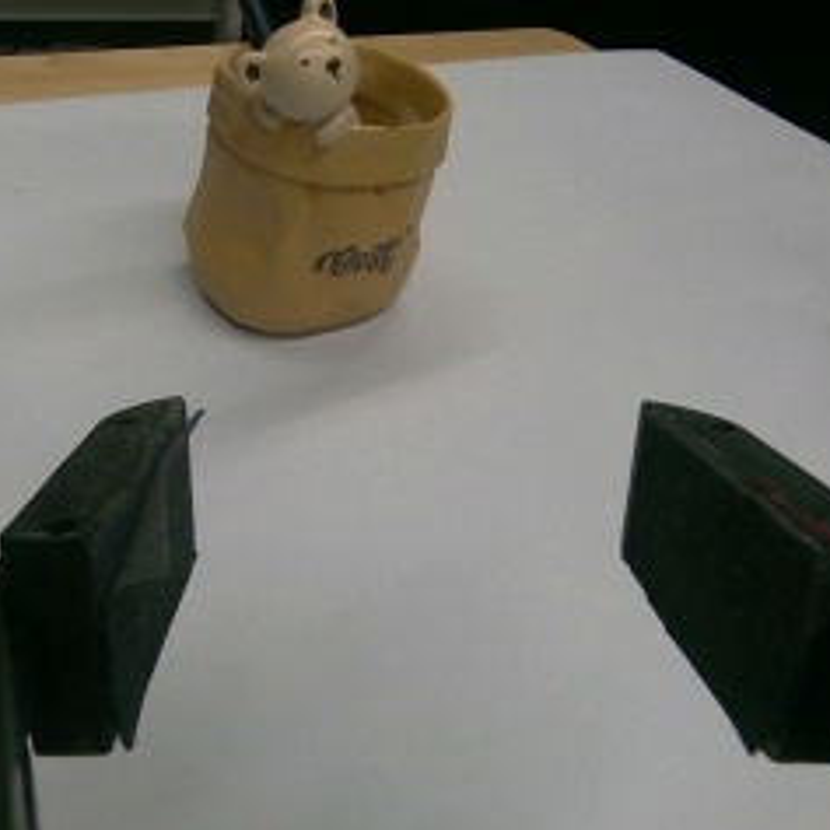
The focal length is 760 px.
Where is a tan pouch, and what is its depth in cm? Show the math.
Location: (302, 215)
Opposite edges: (206, 168), (423, 210)
Size in pixels = sqrt((423 - 206)^2 + (210 - 168)^2) = 221 px
Physical size: about 7.3 cm
Depth = focal length * physical size / size in pixels = 760 * 7.3 / 221 = 25.1 cm
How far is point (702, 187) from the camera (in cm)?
44.1
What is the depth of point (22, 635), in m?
0.070
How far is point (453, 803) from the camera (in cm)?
16.7
